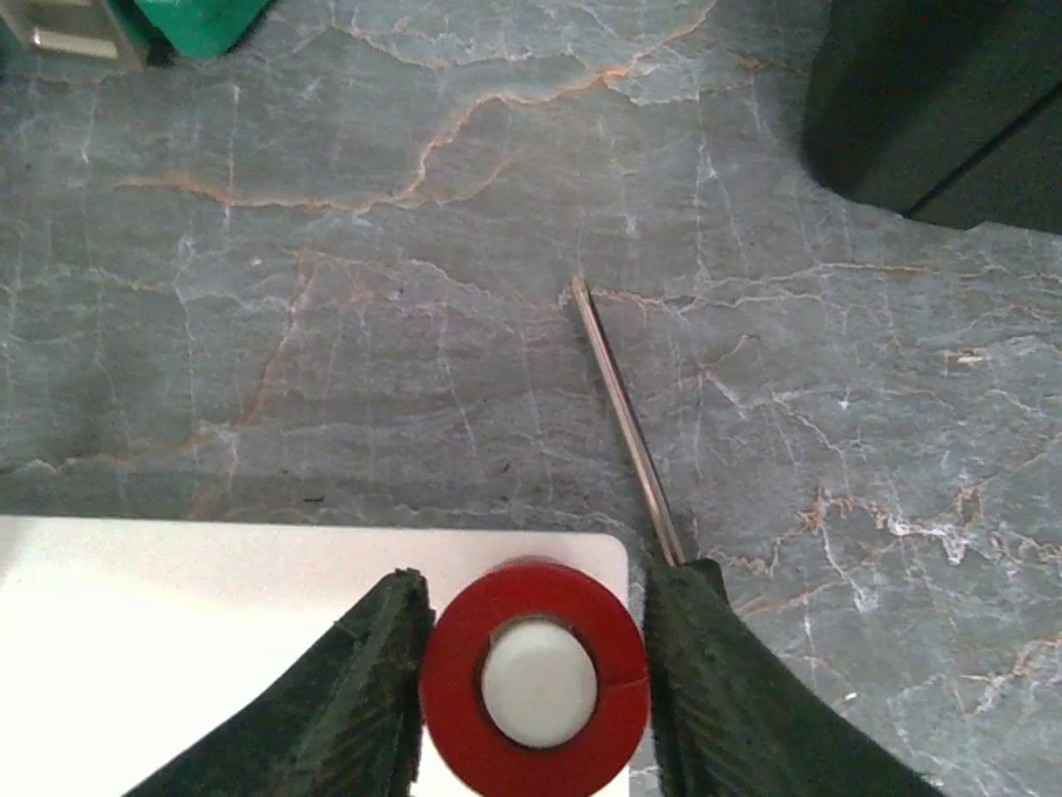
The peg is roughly 1.3 cm across.
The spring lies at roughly 7.5 cm from the camera.
